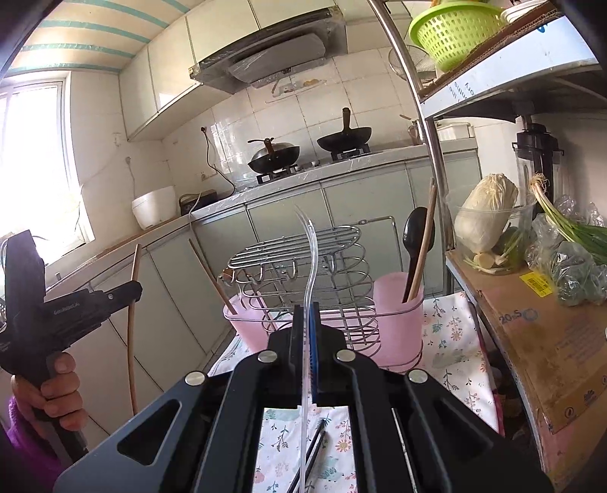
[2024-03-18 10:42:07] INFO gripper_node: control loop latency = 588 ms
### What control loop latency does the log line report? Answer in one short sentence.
The reported control loop latency is 588 ms.

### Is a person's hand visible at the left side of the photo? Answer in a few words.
Yes, a hand is visible.

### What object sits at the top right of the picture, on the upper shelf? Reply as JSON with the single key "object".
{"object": "green plastic basket"}

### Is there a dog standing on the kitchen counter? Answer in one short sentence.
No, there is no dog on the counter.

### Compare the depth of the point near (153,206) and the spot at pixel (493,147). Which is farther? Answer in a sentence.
The point near (153,206) is more distant.

